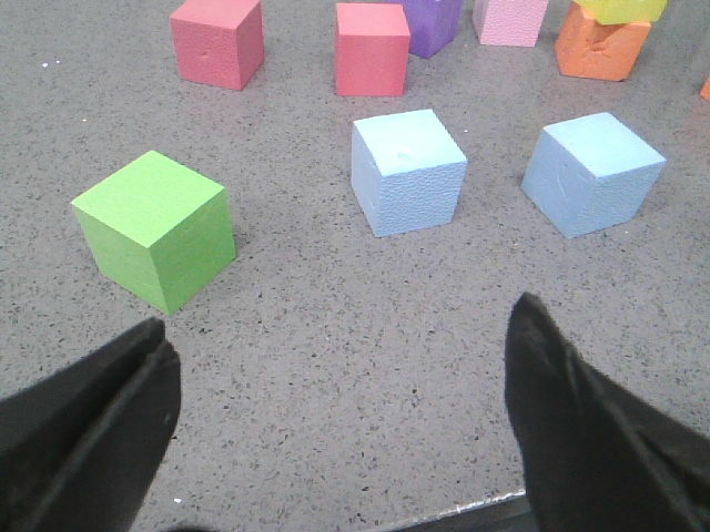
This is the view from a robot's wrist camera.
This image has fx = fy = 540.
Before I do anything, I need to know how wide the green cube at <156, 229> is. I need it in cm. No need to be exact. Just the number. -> 9
